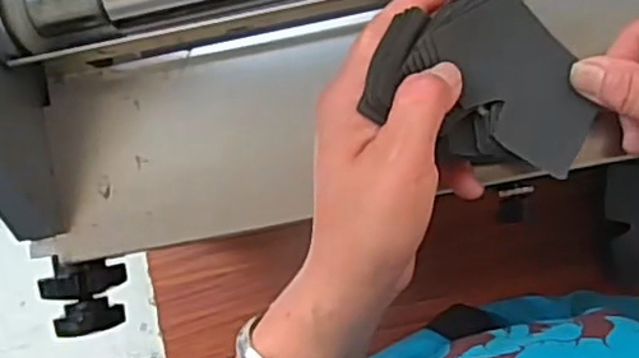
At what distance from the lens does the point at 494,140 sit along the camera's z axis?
1.113 ft

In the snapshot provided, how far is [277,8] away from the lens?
409 millimetres

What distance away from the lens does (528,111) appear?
341 mm

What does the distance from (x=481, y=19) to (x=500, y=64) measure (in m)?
0.022

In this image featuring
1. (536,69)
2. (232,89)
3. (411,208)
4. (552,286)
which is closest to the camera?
(411,208)

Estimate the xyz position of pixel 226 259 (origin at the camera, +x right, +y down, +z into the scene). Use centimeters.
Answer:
(-7.1, 6.2, 60.2)

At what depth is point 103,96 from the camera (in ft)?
1.380

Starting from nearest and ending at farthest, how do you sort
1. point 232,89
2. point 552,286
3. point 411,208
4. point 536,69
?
point 411,208, point 536,69, point 232,89, point 552,286

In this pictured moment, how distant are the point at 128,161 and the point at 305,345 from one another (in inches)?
6.13

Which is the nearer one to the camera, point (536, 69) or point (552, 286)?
point (536, 69)

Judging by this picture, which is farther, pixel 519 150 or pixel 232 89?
pixel 232 89

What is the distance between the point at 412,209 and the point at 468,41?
0.284 ft

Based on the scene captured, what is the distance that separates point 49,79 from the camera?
0.423 metres

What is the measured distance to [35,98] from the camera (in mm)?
417

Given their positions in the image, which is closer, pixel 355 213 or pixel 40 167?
pixel 355 213

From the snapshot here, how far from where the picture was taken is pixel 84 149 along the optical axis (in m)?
0.424

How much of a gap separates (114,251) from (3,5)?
5.28 inches

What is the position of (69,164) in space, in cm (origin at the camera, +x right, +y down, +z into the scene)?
(-13.4, -0.8, 42.7)

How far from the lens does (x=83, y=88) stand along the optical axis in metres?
0.422

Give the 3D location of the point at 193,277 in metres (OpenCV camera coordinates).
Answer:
(-0.097, 0.076, 0.608)

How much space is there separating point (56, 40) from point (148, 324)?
28.6 cm

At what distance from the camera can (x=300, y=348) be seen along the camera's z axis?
1.065 ft

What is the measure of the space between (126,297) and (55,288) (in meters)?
0.178
